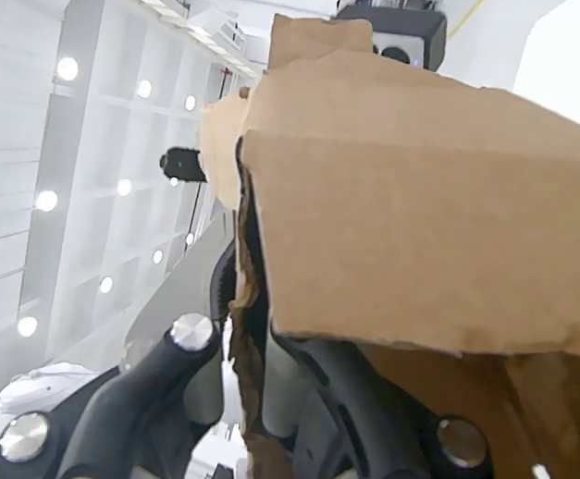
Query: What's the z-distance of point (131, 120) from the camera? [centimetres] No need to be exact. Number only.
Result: 526
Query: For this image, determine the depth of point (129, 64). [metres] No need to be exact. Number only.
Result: 4.98
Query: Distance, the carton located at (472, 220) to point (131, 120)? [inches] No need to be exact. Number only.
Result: 226
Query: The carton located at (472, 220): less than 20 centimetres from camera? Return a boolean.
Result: True
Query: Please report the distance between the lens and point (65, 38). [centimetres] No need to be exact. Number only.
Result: 446
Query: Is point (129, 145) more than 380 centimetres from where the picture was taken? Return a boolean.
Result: True
